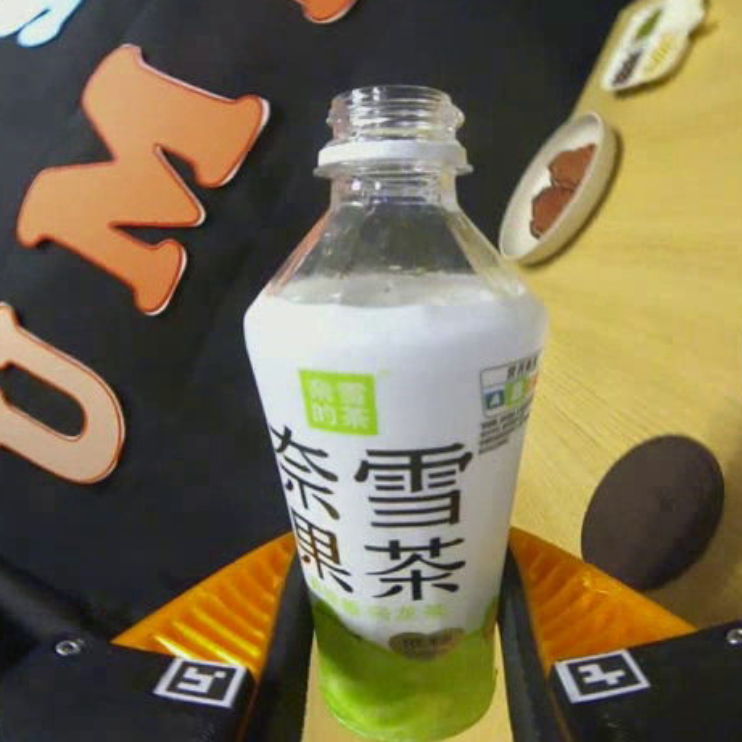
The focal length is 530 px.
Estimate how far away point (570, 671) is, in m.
0.062
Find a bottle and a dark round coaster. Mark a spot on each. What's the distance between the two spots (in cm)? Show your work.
Bottle: pixel (393, 319), depth ≈ 7.7 cm
Dark round coaster: pixel (657, 504), depth ≈ 20.0 cm
Difference across the image ≈ 14.8 cm
Depth difference = 20.0 - 7.7 = 12.3 cm
Distance = sqrt(difference across the image^2 + depth difference^2) = sqrt(14.8^2 + 12.3^2) = 19.2 cm
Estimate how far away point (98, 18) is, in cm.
59.3
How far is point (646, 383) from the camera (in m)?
0.261
